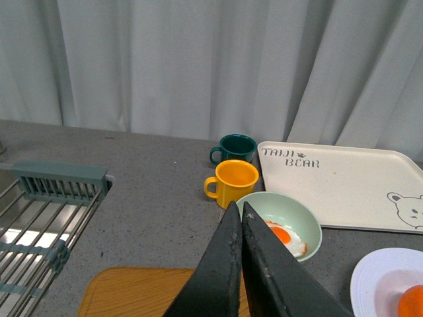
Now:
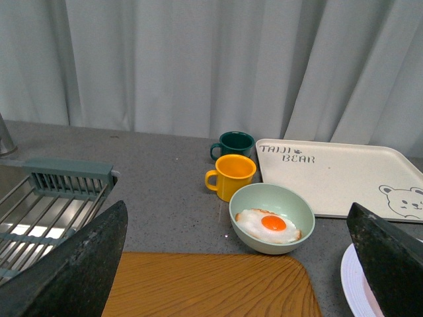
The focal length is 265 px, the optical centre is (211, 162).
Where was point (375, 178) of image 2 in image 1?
[382, 185]
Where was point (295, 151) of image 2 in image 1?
[298, 155]
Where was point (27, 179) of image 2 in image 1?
[16, 183]
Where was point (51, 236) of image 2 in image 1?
[41, 245]
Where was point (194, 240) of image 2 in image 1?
[192, 253]
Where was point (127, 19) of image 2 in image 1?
[122, 14]
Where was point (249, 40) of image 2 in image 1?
[252, 37]
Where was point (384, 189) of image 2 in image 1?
[393, 196]
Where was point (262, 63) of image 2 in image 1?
[266, 62]
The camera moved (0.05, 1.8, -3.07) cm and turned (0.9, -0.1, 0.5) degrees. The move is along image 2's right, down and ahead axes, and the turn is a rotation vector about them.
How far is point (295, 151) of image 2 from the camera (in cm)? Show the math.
Same point in image 1: (298, 155)
Lens distortion: small
Without the rotation = (298, 155) rotated by (-0.9, 0.1, -0.5) degrees = (298, 158)
Disparity in y = 158 − 151 = 7 px, too small to triangulate
Depth by eye ≈ 67.7 cm
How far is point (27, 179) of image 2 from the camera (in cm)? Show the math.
Same point in image 1: (16, 183)
Lens distortion: small
Without the rotation = (16, 183) rotated by (-0.9, 0.1, -0.5) degrees = (17, 189)
Disparity in x = 17 − 27 = -10 px
Pixels from centre = 17 − 211 = -194 px
Depth = (focal length × move right − pixels from centre × move ahead) ÷ disparity = (265 × 0.05 − (-194) × (-3.07)) ÷ (-10) = (13.25 − 595.58) ÷ (-10) = -582.33 ÷ (-10) = 58.2 cm
